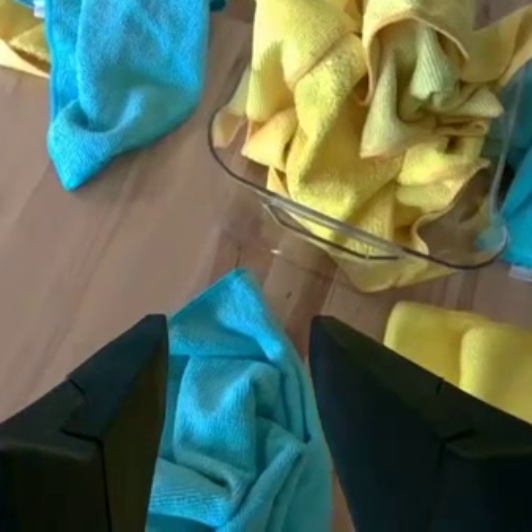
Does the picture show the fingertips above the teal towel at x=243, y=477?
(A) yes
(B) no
A
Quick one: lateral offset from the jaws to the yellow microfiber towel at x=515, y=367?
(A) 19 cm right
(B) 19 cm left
A
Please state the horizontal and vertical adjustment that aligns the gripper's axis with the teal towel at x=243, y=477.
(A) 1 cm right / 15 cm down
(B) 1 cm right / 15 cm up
A
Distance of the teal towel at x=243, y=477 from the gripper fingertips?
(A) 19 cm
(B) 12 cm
A
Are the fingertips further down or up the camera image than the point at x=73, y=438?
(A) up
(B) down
A
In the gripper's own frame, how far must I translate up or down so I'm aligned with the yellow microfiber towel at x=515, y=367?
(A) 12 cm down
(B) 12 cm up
A
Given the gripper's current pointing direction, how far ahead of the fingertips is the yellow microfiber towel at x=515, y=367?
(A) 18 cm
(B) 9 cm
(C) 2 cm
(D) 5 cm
A
